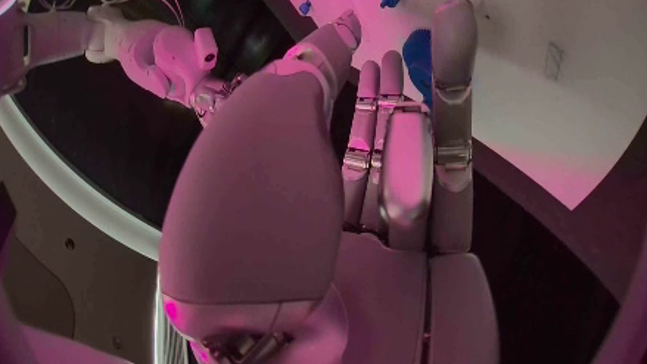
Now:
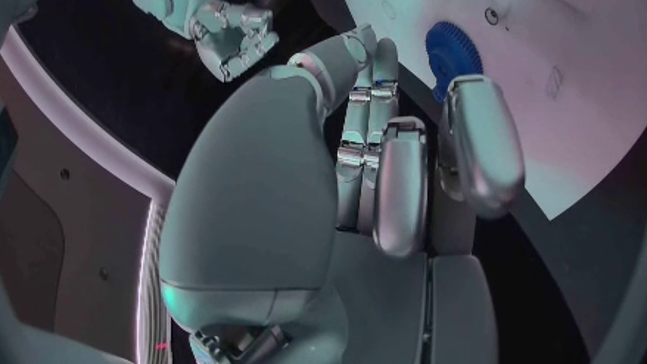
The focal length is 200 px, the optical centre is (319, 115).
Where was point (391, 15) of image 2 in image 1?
[366, 38]
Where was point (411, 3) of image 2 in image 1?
[383, 20]
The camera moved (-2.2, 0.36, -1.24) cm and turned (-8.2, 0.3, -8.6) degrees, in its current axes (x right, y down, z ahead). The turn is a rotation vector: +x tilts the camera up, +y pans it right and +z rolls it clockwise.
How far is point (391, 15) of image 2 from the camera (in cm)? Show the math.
In image 1: (366, 38)
Lens distortion: too large to triangulate
Depth ≈ 23.1 cm
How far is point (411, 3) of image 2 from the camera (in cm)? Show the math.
In image 1: (383, 20)
Lens distortion: too large to triangulate
Depth ≈ 17.7 cm
